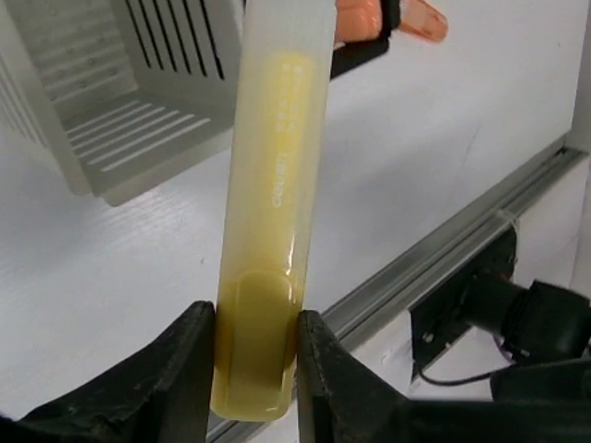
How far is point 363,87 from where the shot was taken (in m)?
0.406

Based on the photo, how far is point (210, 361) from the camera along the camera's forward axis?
13.0 cm

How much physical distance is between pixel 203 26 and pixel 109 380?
0.163 metres

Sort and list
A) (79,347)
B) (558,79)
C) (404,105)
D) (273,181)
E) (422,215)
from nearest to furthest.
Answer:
(273,181)
(79,347)
(404,105)
(422,215)
(558,79)

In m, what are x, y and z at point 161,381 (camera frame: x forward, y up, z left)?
(0.085, -0.027, 0.022)

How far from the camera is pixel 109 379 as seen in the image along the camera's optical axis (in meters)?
0.087

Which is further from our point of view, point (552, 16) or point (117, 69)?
point (552, 16)

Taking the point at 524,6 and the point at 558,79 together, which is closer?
the point at 524,6

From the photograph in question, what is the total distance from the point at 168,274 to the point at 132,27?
150mm

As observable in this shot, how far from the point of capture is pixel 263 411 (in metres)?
0.140

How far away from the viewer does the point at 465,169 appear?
544mm

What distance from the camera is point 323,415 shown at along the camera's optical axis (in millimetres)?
71

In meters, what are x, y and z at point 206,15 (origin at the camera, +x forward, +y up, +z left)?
(0.210, 0.080, 0.035)

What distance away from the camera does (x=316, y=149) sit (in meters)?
0.139

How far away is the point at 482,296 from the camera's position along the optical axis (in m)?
0.579

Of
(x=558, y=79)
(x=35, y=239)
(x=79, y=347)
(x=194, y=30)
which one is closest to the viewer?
(x=194, y=30)

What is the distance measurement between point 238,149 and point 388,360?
45.2 cm

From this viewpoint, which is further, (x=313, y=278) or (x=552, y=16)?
(x=552, y=16)

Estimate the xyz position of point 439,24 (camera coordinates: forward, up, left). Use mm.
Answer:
(429, 154, -113)

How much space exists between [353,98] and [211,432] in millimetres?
288

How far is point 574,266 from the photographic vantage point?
840 mm

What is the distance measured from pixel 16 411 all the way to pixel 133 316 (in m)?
0.085

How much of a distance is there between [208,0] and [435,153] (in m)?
0.340
